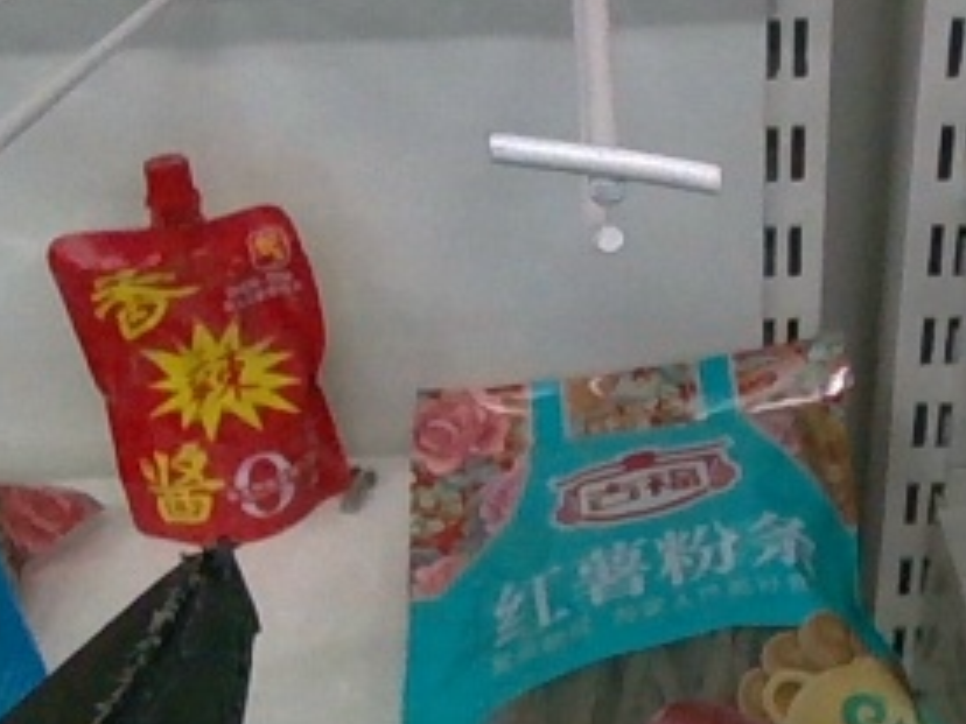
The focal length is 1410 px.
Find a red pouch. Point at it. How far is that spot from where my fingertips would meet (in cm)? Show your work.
Where the fingertips would meet: pixel (808, 611), depth: about 10.0 cm
Red pouch: pixel (190, 309), depth: about 56.5 cm
Forward = object depth - fingertip depth = 56.5 - 10.0 = 46.5 cm
Right of the fingertips: about -20.9 cm
Down from the fingertips: about -1.7 cm
Distance = sqrt(forward^2 + right^2 + down^2) = sqrt(46.5^2 + (-20.9)^2 + (-1.7)^2) = 51.0 cm
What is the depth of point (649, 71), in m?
0.590
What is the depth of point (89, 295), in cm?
54.8
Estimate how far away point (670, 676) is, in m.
0.471
